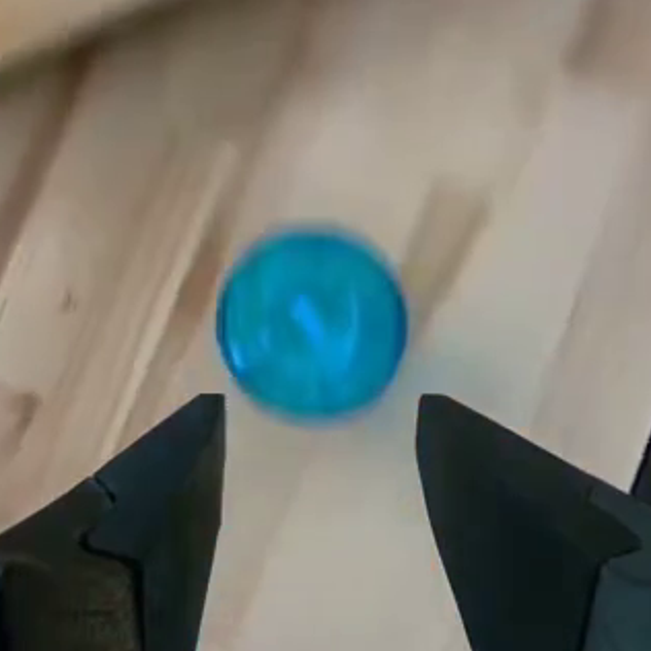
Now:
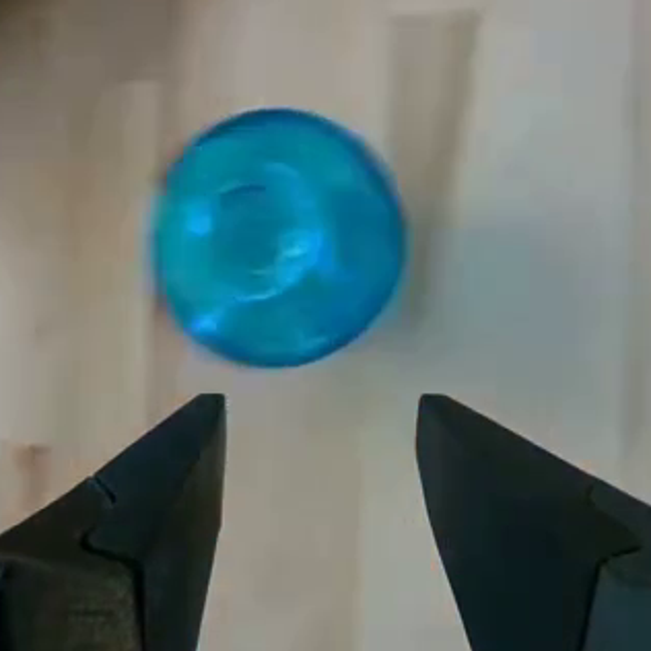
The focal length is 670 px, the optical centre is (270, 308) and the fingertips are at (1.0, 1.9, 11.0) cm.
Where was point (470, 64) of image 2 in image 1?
[478, 234]
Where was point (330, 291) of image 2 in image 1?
[342, 372]
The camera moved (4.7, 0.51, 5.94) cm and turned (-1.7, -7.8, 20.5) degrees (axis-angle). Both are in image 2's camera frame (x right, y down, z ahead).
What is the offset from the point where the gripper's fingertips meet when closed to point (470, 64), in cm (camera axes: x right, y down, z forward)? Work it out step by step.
Match in image 1: (478, 234)
Lens distortion: small
With the camera's turn undone = (478, 234) rotated by (1.7, 7.8, -20.5) degrees = (537, 121)
Shift in x = 537 − 470 = 67 px
Pixels from centre = 537 − 270 = 267 px
Depth = (focal length × move right − pixels from centre × move ahead) ÷ shift = (670 × 4.7 − 267 × 5.94) ÷ 67 = (3149 − 1585.98) ÷ 67 = 1563.02 ÷ 67 = 23.3 cm
Right of the camera = (x − centre x) × depth ÷ focal length = (470 − 270) × 23.3 ÷ 670 = 7.0 cm
Down from the camera = (y − centre y) × depth ÷ focal length = (64 − 308) × 23.3 ÷ 670 = -8.5 cm
Offset = (right, down, depth) − fingertips = (7.0, -8.5, 23.3) − (1.0, 1.9, 11.0) = (6.0, -10.4, 12.3) cm
Is that point where the fingertips would close? no
